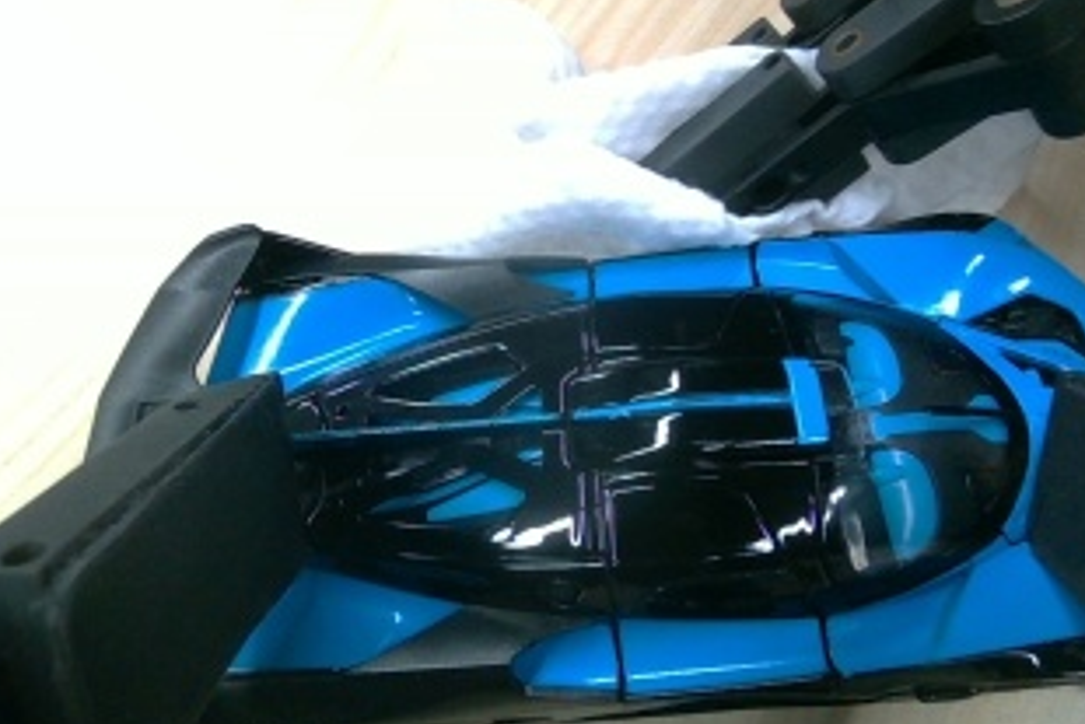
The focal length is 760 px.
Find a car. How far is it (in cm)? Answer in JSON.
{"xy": [666, 463], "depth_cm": 8.6}
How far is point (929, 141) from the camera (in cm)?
10.6
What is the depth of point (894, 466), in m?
0.09
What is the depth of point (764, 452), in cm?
8.6
